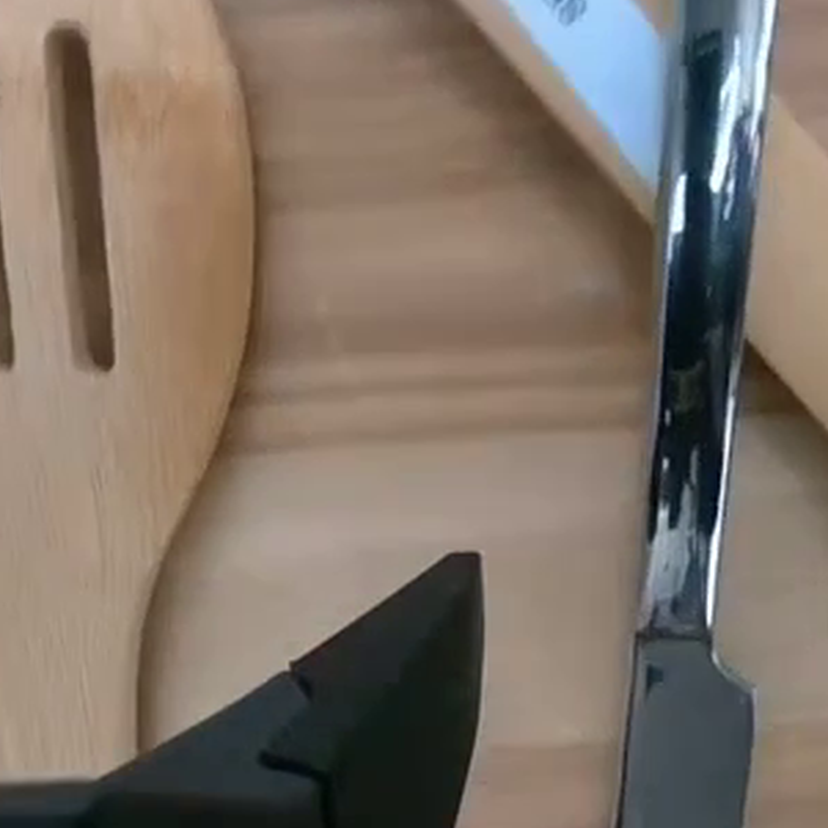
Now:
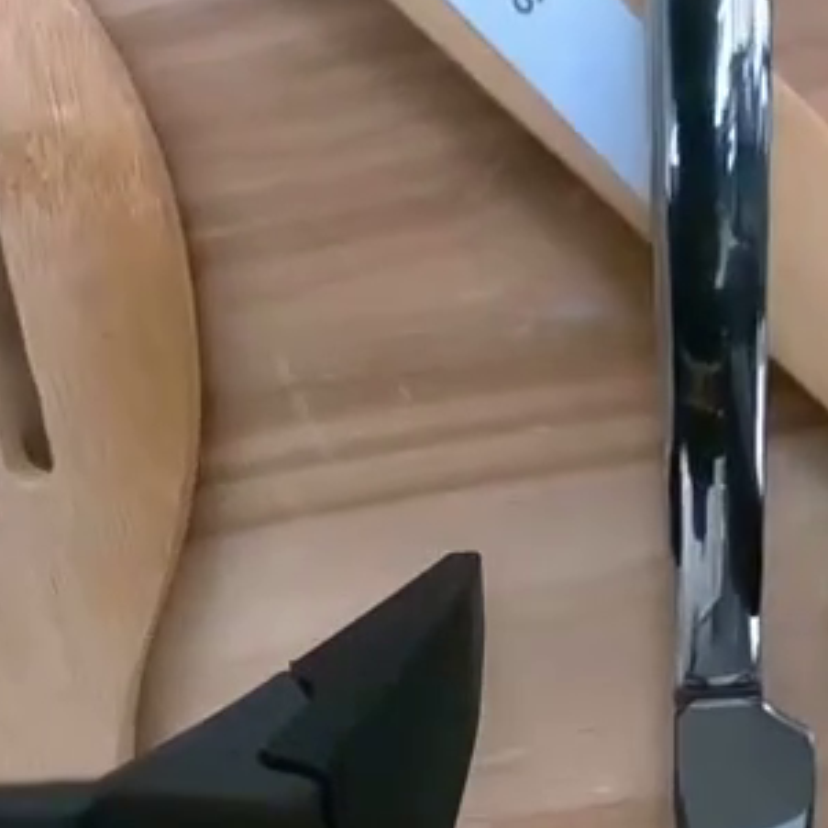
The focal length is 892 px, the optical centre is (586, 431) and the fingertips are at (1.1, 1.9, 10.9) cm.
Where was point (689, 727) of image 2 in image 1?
[643, 675]
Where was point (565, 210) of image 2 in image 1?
[585, 194]
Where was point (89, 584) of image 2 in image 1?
[128, 476]
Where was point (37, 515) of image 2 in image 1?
[92, 407]
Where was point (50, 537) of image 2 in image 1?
[101, 427]
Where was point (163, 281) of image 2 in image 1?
[230, 220]
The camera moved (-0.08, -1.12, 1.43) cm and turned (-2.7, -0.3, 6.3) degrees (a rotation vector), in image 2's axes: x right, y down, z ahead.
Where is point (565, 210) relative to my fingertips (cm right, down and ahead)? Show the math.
Match in image 1: (585, 194)
Lens distortion: small
Corrected for the turn = (585, 194) rotated by (2.7, 0.3, -6.3) degrees = (561, 150)
Shift in y = 150 - 210 = -60 px
Pixels from centre = 150 - 431 = -281 px
Depth = (focal length × move down - pixels from centre × move ahead) / shift = (892 × (-1.12) - (-281) × 1.43) / (-60) = (-999.04 - (-401.83)) / (-60) = -597.21 / (-60) = 10.0 cm
Right of the camera = (x - centre x) × depth / focal length = (565 - 586) × 10.0 / 892 = -0.2 cm
Down from the camera = (y - centre y) × depth / focal length = (210 - 431) × 10.0 / 892 = -2.5 cm
Offset = (right, down, depth) - fingertips = (-0.2, -2.5, 10.0) - (1.1, 1.9, 10.9) = (-1.3, -4.4, -0.9) cm
Between the fingers? no
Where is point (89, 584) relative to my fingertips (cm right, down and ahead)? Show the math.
Match in image 1: (128, 476)
Lens distortion: small
Corrected for the turn = (128, 476) rotated by (2.7, 0.3, -6.3) degrees = (140, 483)
Shift in y = 483 - 584 = -101 px
Pixels from centre = 483 - 431 = 52 px
Depth = (focal length × move down - pixels from centre × move ahead) / shift = (892 × (-1.12) - 52 × 1.43) / (-101) = (-999.04 - 74.36) / (-101) = -1073.4 / (-101) = 10.6 cm
Right of the camera = (x - centre x) × depth / focal length = (89 - 586) × 10.6 / 892 = -5.9 cm
Down from the camera = (y - centre y) × depth / focal length = (584 - 431) × 10.6 / 892 = 1.8 cm
Offset = (right, down, depth) - fingertips = (-5.9, 1.8, 10.6) - (1.1, 1.9, 10.9) = (-7.0, -0.1, -0.3) cm
Between the fingers? no
